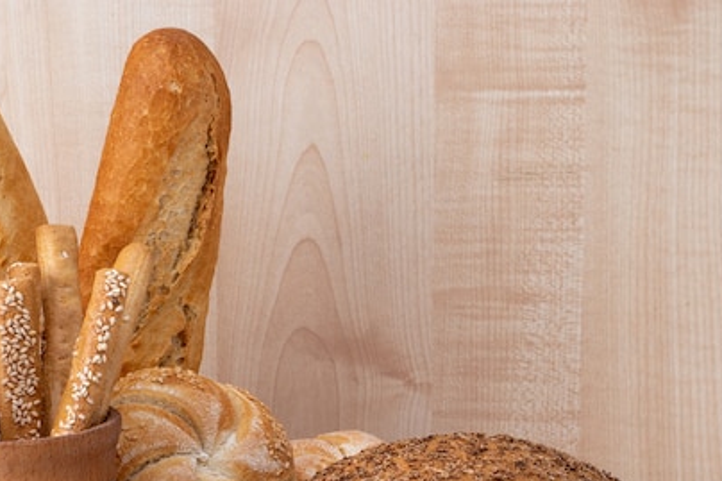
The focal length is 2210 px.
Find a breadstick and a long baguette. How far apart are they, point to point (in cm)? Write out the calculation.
Breadstick: pixel (58, 308), depth ≈ 107.2 cm
Long baguette: pixel (163, 190), depth ≈ 118.0 cm
Offset across the image ≈ 8.0 cm
Depth offset = 118.0 − 107.2 = 10.8 cm
Straight-line distance = √(offset across the image² + depth offset²) = √(8.0² + 10.8²) = 13.4 cm
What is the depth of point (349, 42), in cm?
134.8
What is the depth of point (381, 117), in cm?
135.4
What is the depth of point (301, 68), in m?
1.350
